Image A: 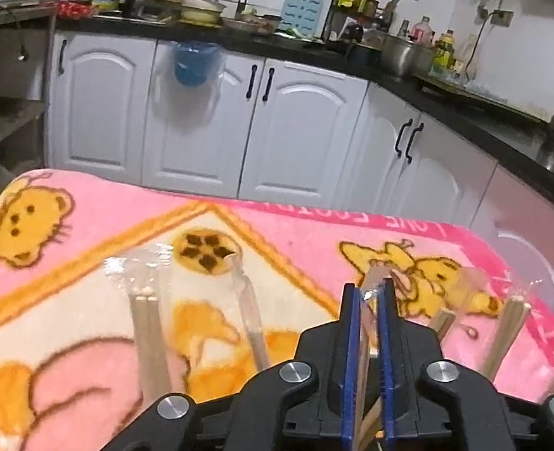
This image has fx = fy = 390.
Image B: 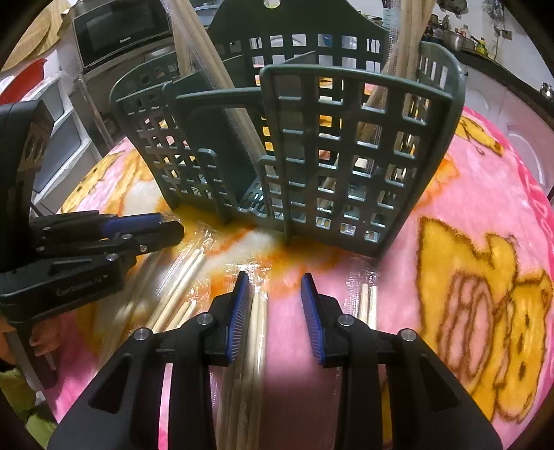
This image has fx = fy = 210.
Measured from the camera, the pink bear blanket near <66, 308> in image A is 1.1 ft away.
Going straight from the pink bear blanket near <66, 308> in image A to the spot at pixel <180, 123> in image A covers 3.9 ft.
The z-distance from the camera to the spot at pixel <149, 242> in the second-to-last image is 1.5 ft.
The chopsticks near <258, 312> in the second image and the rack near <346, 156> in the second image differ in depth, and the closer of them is the rack.
